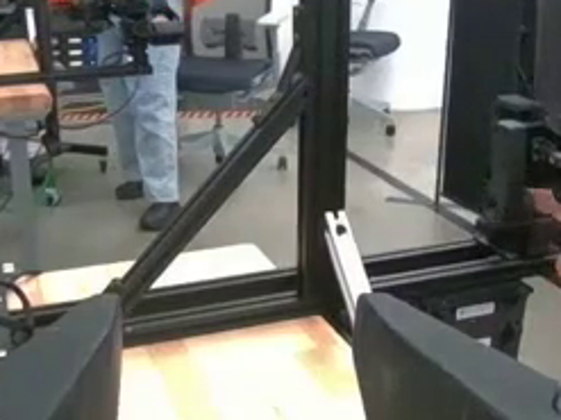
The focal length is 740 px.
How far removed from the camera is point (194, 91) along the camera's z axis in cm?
337.5

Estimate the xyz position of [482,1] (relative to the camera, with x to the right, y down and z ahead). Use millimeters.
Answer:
(745, -787, 2886)

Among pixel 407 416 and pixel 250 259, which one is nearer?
pixel 407 416

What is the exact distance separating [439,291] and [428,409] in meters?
0.704

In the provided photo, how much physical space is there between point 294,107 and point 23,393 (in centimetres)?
59.5

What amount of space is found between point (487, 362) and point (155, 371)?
57.6 centimetres

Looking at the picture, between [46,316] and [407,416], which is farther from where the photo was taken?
[46,316]

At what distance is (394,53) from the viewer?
3831 millimetres

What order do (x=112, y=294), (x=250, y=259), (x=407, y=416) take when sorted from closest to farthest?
(x=407, y=416) < (x=112, y=294) < (x=250, y=259)

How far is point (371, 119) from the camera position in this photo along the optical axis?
150.94 inches

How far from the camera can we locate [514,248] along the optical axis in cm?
80.5

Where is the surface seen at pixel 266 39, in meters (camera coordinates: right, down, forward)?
(-0.075, -0.800, 3.473)

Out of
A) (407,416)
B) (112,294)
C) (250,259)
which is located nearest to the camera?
(407,416)

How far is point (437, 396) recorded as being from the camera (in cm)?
8.3

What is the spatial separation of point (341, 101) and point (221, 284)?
0.218 m

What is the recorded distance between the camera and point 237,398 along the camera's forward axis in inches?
23.57

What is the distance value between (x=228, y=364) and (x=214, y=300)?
9.0 cm

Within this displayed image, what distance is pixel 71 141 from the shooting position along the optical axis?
11.825 ft

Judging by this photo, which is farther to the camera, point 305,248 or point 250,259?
point 250,259

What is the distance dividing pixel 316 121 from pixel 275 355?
0.694ft

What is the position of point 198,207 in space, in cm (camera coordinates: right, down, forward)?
(-7.5, -0.2, 65.7)

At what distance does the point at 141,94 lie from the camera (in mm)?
2998

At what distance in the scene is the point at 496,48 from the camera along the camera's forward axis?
9.371ft
